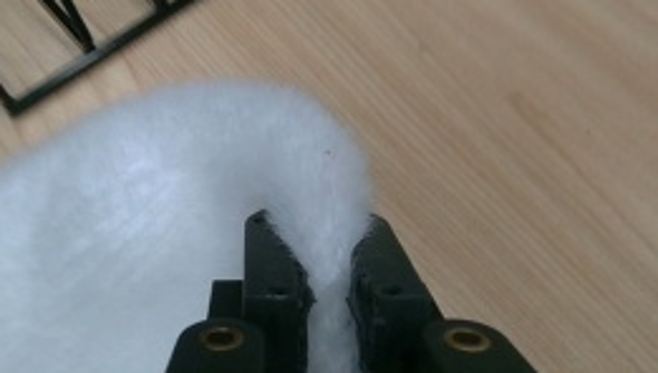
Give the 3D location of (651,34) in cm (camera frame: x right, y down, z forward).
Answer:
(12.2, -5.8, 22.7)

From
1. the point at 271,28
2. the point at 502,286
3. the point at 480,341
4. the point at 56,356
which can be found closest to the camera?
the point at 480,341

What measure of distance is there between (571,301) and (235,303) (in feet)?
0.43

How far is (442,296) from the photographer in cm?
17.4

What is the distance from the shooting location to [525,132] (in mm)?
202

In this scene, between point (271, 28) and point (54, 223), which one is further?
point (271, 28)

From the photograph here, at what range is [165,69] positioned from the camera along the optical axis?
18.8 cm

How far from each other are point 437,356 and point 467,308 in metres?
0.11

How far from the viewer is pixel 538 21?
221mm

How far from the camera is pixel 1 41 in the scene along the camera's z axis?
7.13 inches

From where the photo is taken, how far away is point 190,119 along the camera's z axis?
16.8cm

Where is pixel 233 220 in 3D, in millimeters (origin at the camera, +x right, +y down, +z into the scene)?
(-29, 10, 160)

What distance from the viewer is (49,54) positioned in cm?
18.2

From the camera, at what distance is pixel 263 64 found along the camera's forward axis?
0.639 feet

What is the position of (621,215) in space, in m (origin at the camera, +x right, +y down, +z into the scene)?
(0.097, 0.010, 0.195)

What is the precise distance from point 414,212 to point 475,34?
0.253 feet

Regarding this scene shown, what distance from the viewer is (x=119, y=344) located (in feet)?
0.49

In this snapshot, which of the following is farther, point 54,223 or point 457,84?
point 457,84

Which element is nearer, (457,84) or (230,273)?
(230,273)

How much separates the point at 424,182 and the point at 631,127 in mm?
81

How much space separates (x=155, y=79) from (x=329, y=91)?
2.38 inches

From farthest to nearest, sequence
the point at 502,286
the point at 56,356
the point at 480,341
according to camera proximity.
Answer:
the point at 502,286 > the point at 56,356 > the point at 480,341

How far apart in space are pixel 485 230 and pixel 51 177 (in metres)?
0.14
